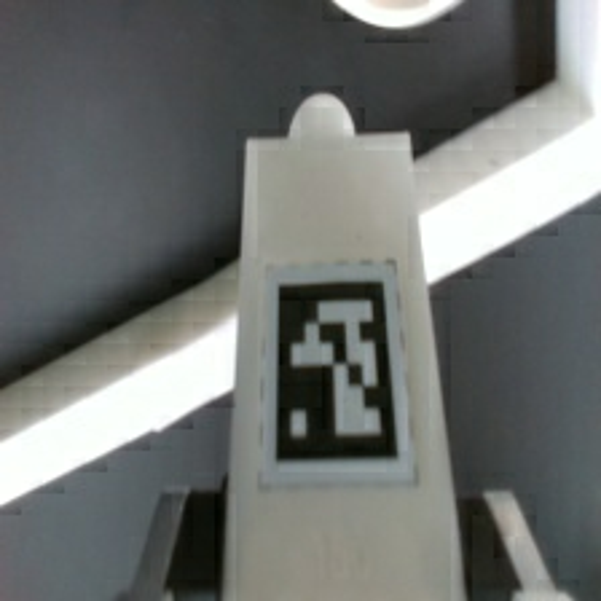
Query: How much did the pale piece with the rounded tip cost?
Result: Can't tell from the photo.
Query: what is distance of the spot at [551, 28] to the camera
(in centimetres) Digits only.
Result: 18.6
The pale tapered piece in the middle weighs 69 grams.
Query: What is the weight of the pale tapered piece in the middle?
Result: The pale tapered piece weighs 69 grams.
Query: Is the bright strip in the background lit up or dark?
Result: The bright strip looks lit up.
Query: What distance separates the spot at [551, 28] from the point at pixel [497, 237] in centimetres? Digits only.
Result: 5.8
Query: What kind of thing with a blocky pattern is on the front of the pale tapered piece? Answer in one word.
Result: Marker
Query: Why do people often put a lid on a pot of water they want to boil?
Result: A lid keeps the heat in, so the water boils sooner.
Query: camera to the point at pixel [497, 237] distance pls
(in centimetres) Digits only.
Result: 18.1
